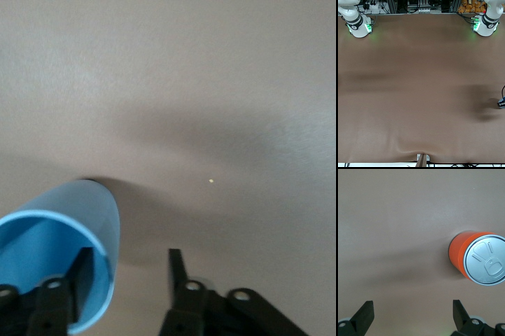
What is the distance that the fingertips are from the light-blue cup at (63, 238)?
A) 5.1 inches B) 1.3 inches C) 3.3 inches D) 2.1 inches
Answer: C
